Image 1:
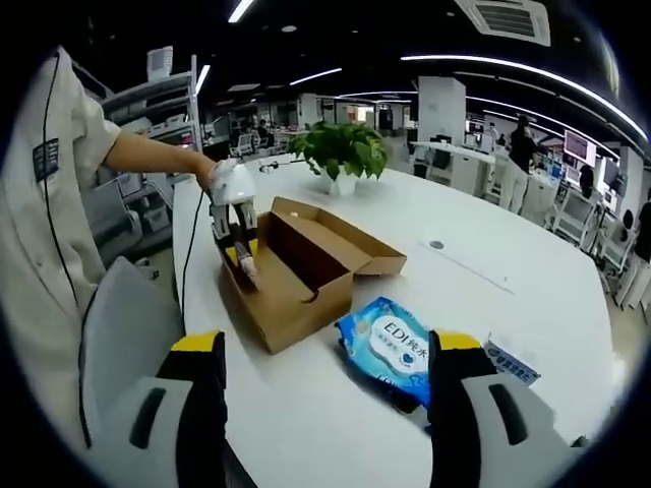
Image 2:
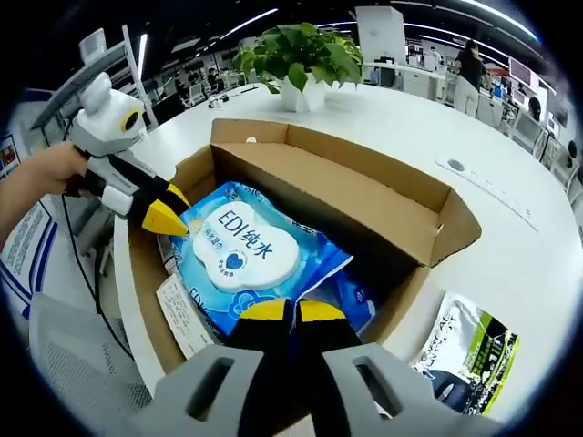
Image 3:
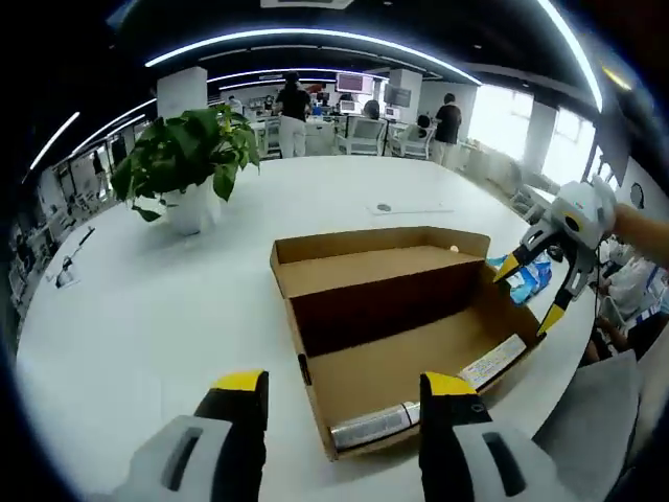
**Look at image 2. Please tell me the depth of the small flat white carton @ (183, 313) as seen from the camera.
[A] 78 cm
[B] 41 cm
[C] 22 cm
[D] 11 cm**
[D] 11 cm

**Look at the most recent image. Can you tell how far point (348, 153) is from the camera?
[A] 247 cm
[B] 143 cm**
[A] 247 cm

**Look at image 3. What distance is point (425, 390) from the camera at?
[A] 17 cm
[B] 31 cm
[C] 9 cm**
[C] 9 cm

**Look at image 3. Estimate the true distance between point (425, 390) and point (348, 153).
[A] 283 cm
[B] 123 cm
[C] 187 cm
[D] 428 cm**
[A] 283 cm

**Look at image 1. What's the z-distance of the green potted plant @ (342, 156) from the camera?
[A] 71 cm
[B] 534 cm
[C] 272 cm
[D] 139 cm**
[A] 71 cm

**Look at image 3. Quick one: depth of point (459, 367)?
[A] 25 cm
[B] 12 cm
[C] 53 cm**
[A] 25 cm

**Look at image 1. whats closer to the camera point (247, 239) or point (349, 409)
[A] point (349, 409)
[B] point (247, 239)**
[A] point (349, 409)

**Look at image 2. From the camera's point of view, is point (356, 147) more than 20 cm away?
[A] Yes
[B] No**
[A] Yes

